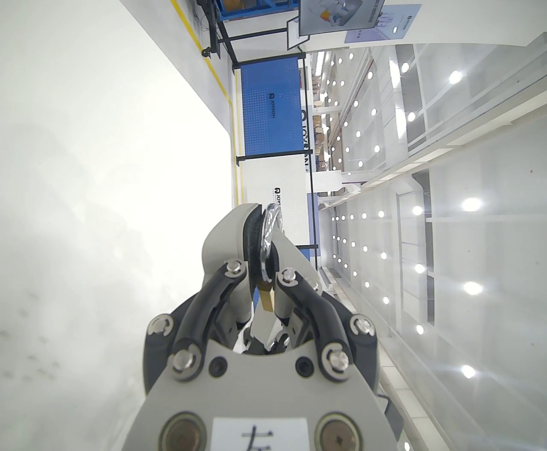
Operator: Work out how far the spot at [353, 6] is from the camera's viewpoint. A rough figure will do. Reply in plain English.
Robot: The spot at [353, 6] sits about 6 feet away.
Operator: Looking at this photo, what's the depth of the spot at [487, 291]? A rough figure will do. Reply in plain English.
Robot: Depth: 11 feet.
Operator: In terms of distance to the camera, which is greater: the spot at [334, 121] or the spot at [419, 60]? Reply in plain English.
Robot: It would be the spot at [334, 121].
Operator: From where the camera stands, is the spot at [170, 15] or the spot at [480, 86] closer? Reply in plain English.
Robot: The nearer one is the spot at [170, 15].
